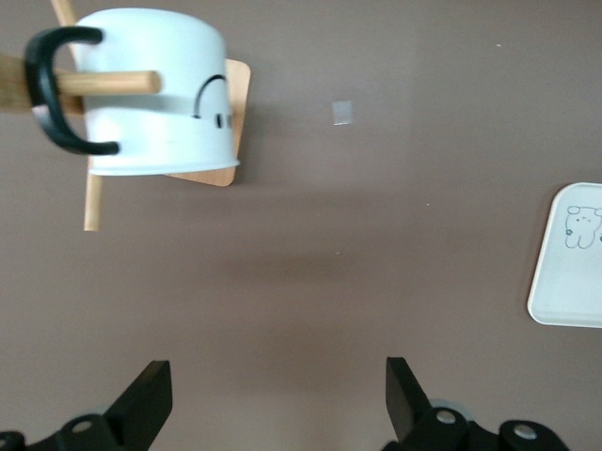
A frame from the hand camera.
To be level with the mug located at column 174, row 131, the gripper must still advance 5.3 cm.
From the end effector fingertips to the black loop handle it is 18.1 cm.
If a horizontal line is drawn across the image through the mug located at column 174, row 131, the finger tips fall below it.
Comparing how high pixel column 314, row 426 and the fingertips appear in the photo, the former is lower.
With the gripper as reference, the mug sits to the left.
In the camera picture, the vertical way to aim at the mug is up.
